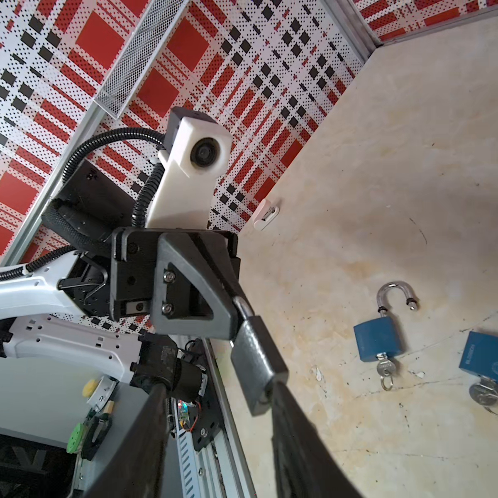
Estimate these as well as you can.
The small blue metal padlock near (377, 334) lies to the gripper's right.
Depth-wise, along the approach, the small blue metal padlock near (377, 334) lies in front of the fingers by 18.0 centimeters.
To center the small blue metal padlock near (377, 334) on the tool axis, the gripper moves 19.0 centimeters right and 14.5 centimeters down.
